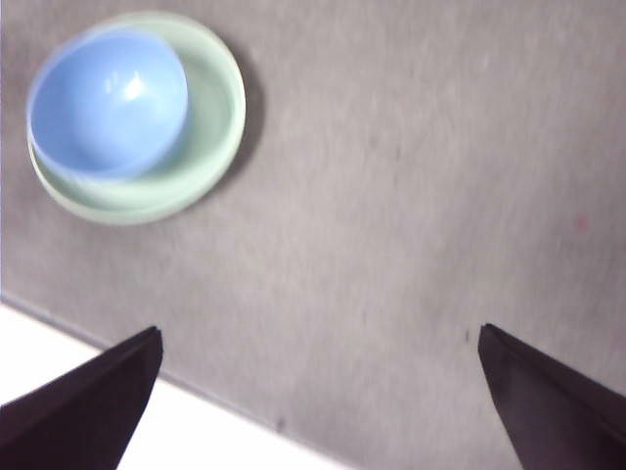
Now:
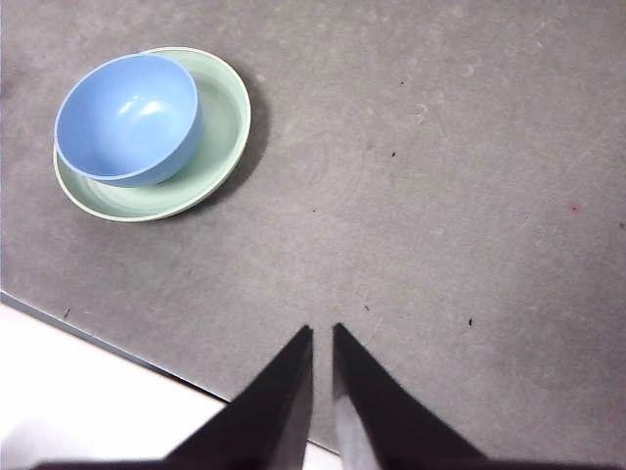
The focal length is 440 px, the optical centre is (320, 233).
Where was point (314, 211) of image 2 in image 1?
[312, 212]
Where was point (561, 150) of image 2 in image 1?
[574, 158]
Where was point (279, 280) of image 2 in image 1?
[274, 286]
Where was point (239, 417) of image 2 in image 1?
on the gripper
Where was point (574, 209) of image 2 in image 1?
[581, 224]
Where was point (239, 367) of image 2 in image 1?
[233, 375]
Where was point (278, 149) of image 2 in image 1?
[275, 140]
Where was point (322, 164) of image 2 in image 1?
[322, 161]
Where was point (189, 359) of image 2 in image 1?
[182, 365]
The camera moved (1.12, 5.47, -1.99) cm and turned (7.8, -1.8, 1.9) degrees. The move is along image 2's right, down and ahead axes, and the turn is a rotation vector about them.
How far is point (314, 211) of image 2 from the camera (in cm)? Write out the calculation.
In image 1: (312, 212)
Lens distortion: small
Without the rotation = (312, 212) rotated by (-7.8, 1.8, -1.9) degrees = (326, 272)
Shift in y = 272 − 211 = 61 px
Pixels from centre = 272 − 233 = 39 px
Depth = (focal length × move down − pixels from centre × move ahead) ÷ shift = (440 × 5.47 − 39 × (-1.99)) ÷ 61 = (2406.8 − (-77.61)) ÷ 61 = 2484.41 ÷ 61 = 40.7 cm
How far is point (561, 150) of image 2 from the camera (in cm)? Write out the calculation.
In image 1: (574, 158)
Lens distortion: small
Without the rotation = (574, 158) rotated by (-7.8, 1.8, -1.9) degrees = (587, 209)
Shift in y = 209 − 150 = 59 px
Pixels from centre = 209 − 233 = -24 px
Depth = (focal length × move down − pixels from centre × move ahead) ÷ shift = (440 × 5.47 − (-24) × (-1.99)) ÷ 59 = (2406.8 − 47.76) ÷ 59 = 2359.04 ÷ 59 = 40.0 cm
